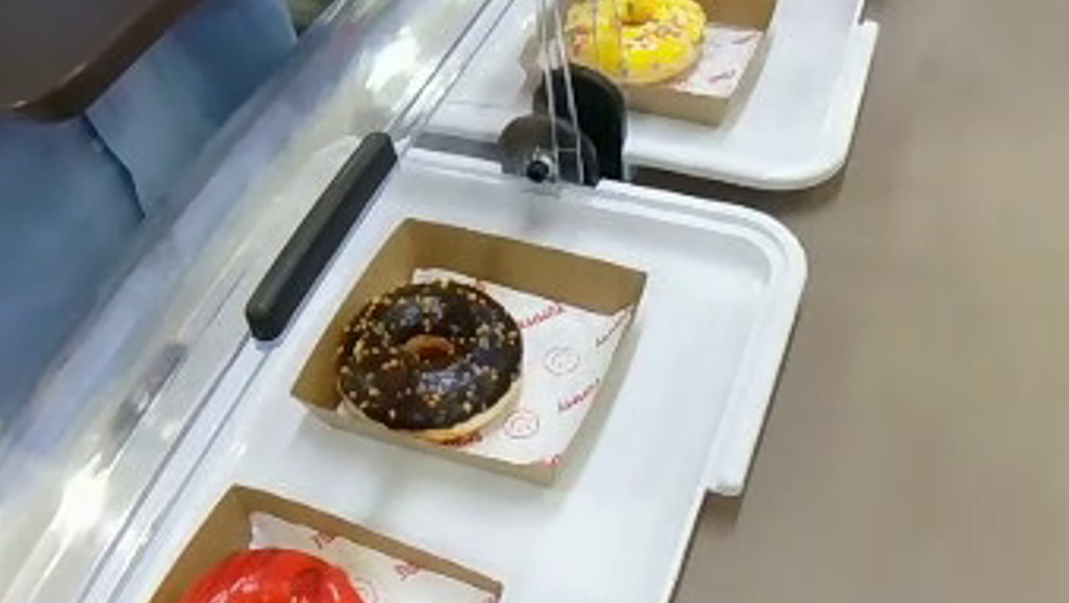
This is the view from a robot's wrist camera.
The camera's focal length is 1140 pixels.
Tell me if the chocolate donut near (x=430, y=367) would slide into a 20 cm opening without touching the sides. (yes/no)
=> Yes
